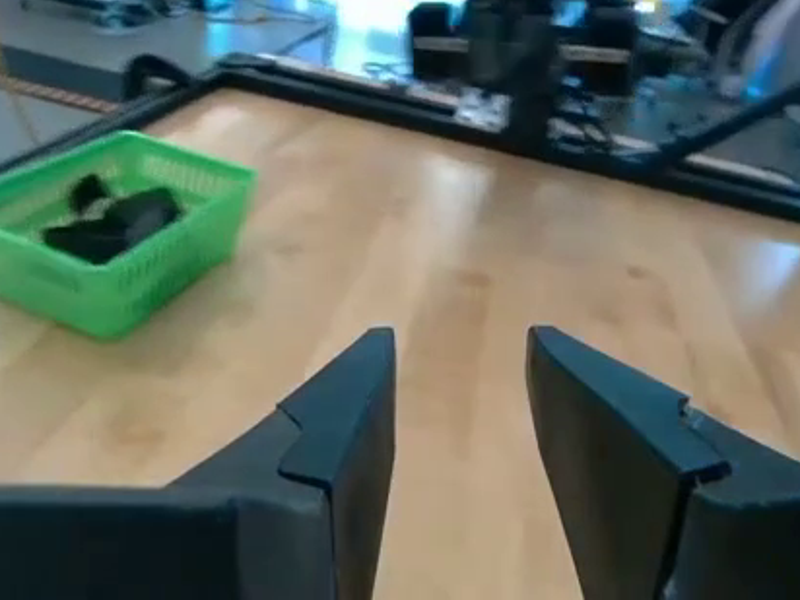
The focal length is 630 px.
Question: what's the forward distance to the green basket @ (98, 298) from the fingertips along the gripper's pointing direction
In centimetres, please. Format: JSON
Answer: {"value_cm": 19.4}

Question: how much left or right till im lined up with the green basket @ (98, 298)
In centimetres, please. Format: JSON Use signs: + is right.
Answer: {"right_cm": -16.5}

